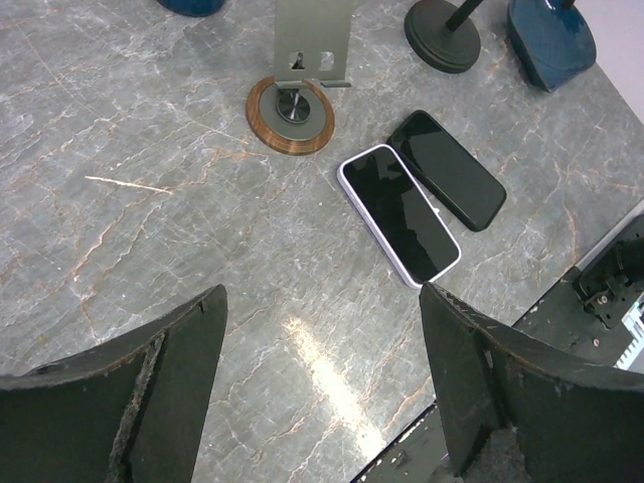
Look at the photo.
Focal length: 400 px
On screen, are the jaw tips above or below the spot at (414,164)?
Below.
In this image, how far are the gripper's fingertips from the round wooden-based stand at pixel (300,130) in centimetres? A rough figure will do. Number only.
28
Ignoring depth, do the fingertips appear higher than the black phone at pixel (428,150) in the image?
No.
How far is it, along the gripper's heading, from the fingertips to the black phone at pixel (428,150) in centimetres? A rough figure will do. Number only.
28
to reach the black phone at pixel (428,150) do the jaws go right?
Yes.
